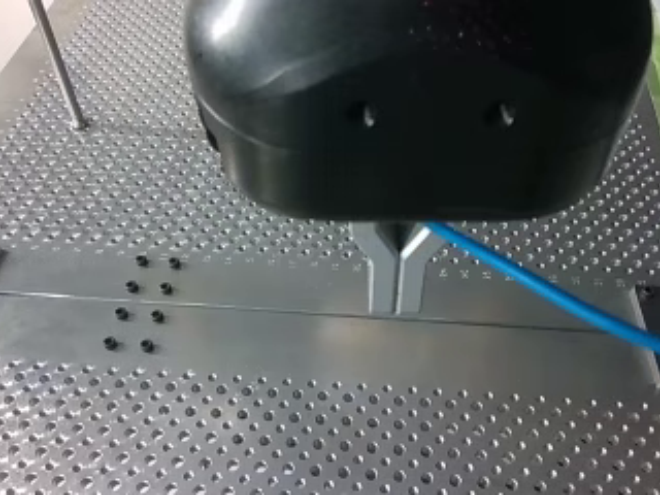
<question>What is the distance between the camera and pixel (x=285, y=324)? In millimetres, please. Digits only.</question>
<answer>534</answer>
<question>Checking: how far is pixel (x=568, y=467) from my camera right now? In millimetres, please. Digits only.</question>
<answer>448</answer>
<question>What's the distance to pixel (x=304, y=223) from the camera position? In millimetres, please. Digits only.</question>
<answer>615</answer>
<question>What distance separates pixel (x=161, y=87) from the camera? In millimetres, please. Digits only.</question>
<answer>767</answer>
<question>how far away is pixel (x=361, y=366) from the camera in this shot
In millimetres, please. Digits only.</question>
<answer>507</answer>
